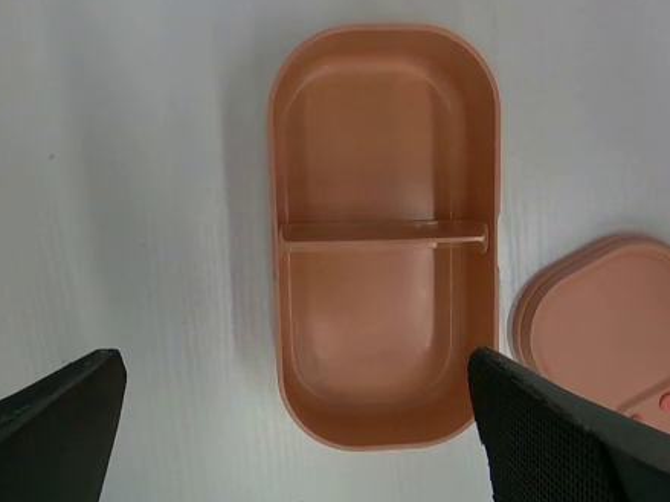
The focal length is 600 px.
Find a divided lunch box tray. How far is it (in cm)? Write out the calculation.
Pixel: (382, 110)
Opposite edges: (383, 26), (383, 447)
Apparent size = 447 - 26 = 421 px
Physical size ≈ 19.2 cm
Depth = focal length * physical size / apparent size = 600 * 19.2 / 421 = 27.4 cm
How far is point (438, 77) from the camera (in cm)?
28.6
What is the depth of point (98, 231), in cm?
29.6
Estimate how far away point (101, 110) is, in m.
0.288
